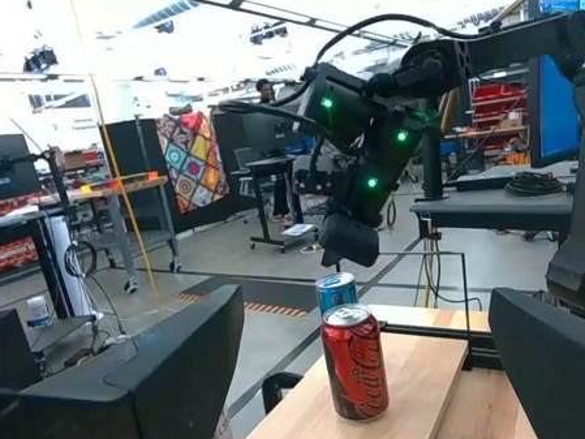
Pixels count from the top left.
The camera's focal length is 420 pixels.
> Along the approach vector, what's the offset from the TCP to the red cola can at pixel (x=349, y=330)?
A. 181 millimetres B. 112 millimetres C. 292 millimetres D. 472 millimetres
C. 292 millimetres
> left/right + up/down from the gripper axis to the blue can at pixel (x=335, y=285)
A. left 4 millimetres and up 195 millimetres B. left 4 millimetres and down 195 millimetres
B. left 4 millimetres and down 195 millimetres
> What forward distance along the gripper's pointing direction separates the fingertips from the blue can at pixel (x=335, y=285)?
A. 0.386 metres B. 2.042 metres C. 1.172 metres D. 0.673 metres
A. 0.386 metres
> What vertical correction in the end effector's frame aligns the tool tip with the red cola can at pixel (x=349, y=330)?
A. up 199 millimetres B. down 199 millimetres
B. down 199 millimetres
